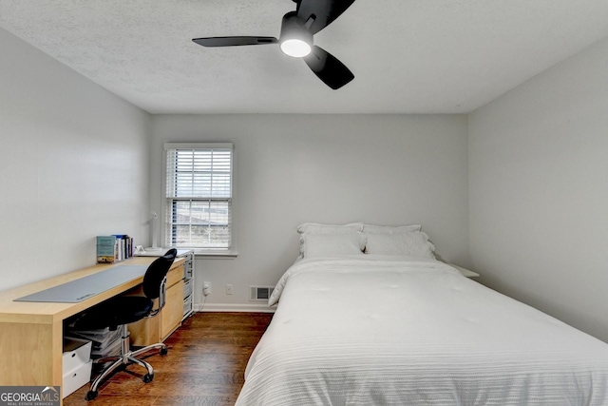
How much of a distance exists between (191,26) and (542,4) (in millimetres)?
2092

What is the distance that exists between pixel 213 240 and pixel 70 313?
1899mm

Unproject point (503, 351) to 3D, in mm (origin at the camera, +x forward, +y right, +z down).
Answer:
(1190, 858, 639)

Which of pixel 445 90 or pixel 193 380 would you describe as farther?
pixel 445 90

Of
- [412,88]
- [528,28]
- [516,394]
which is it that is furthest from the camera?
[412,88]

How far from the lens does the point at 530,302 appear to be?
2.48 m

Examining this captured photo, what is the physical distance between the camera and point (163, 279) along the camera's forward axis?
7.43 ft

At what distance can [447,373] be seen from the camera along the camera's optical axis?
1135 millimetres

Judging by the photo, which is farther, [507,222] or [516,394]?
[507,222]

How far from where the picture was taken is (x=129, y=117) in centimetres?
309

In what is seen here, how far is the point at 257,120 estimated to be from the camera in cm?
346

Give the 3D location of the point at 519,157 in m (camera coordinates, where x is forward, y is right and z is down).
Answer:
(2.63, 2.05, -0.43)

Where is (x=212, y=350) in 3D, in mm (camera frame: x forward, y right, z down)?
(2486, -825, 1326)

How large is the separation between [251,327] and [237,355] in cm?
55

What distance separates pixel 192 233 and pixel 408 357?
297cm

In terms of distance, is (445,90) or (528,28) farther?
(445,90)

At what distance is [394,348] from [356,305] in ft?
1.52

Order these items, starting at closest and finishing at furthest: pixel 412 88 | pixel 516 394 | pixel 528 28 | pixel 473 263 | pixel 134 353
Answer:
pixel 516 394
pixel 528 28
pixel 134 353
pixel 412 88
pixel 473 263

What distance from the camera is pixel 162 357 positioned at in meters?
2.38

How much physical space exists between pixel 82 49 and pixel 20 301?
5.81ft

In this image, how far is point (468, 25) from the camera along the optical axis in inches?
69.0

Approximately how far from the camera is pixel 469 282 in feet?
7.34

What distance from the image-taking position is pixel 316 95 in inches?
113
